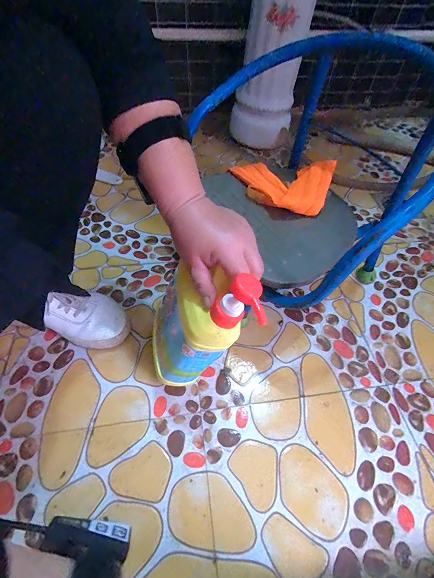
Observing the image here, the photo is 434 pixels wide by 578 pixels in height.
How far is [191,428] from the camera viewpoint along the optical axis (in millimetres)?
404

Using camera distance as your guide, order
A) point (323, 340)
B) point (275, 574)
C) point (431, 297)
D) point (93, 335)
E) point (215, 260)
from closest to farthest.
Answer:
point (215, 260), point (275, 574), point (93, 335), point (323, 340), point (431, 297)

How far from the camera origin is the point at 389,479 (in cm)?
37.5

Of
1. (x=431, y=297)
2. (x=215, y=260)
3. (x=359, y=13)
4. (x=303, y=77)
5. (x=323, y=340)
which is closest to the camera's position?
(x=215, y=260)

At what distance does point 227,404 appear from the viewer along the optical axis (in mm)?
424

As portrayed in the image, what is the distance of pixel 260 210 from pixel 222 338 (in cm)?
25.8

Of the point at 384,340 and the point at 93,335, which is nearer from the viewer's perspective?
the point at 93,335

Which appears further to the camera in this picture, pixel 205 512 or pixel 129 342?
pixel 129 342

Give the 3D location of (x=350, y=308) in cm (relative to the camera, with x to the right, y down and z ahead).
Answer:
(25.5, 3.8, 53.4)

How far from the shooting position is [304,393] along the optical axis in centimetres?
43.9

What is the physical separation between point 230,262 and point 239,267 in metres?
0.01

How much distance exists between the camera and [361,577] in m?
0.32

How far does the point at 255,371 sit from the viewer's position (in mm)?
457

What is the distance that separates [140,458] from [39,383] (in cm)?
19.6

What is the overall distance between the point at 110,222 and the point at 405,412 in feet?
2.19

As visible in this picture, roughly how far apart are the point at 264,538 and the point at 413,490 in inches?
8.12

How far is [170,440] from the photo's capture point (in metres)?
0.39

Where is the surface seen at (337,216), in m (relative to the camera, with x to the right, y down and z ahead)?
(0.213, -0.128, 0.496)

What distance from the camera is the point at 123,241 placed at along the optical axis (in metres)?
0.61

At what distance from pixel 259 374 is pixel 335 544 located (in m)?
0.22

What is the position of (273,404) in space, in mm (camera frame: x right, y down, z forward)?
(85, 176, 426)

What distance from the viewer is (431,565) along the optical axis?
0.32m

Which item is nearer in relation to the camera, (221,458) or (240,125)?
(221,458)
